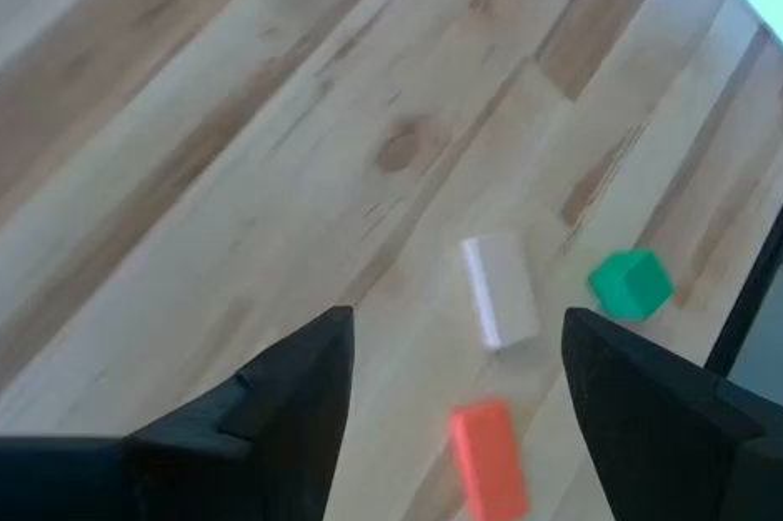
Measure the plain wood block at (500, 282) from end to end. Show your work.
Real size: about 6.0 cm
Edges: (490, 236), (514, 343)
Apparent size = sqrt((514 - 490)^2 + (343 - 236)^2) = 110 px
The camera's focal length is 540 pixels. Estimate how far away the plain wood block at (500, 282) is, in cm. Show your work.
Distance from the camera = focal length * real size / apparent size = 540 * 6.0 / 110 = 29.5 cm
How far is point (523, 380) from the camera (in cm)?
30.9
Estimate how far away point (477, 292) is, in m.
0.297
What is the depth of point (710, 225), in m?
0.372
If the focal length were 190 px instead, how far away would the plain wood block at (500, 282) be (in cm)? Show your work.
Distance from the camera = focal length * real size / apparent size = 190 * 6.0 / 110 = 10.4 cm
